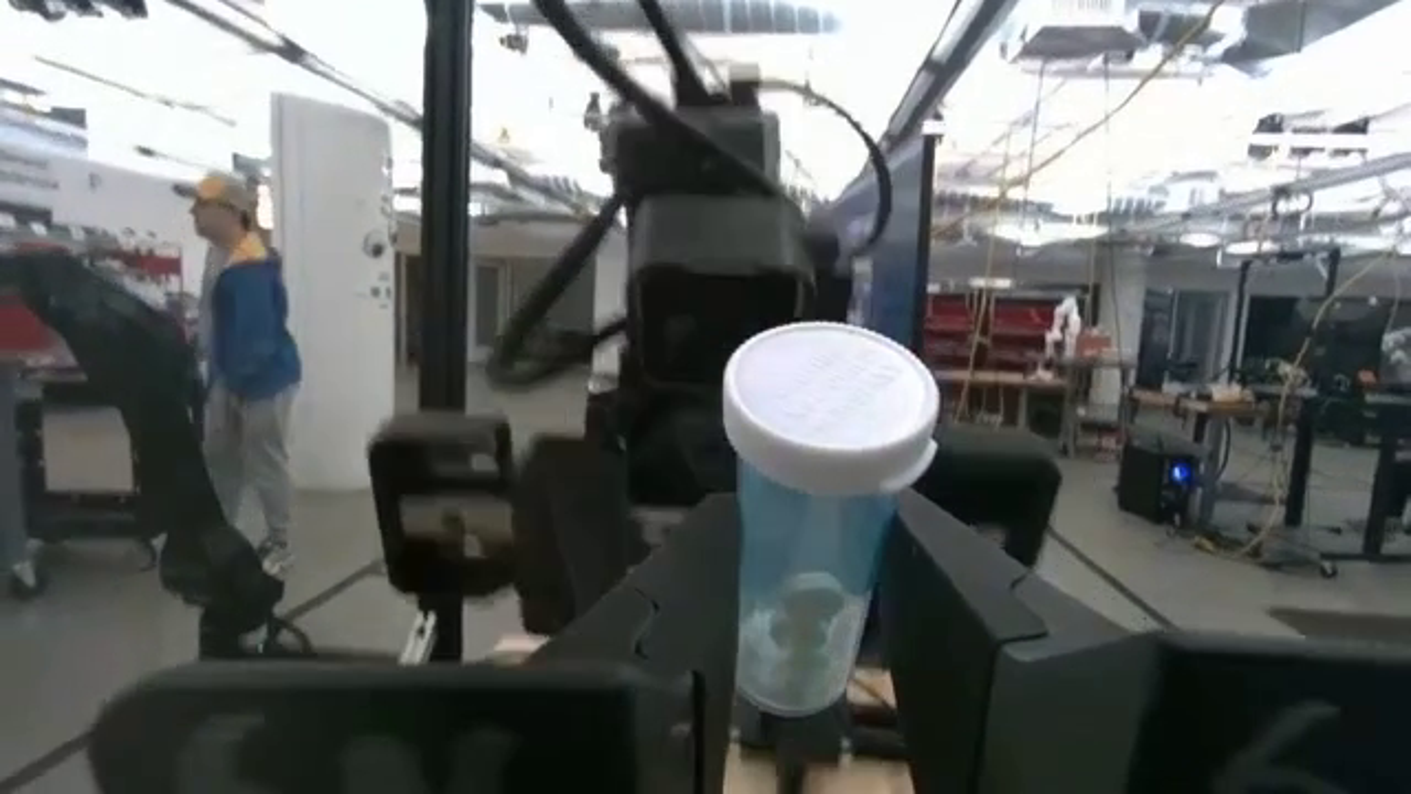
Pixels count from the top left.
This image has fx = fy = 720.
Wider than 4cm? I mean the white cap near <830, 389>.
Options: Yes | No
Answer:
No
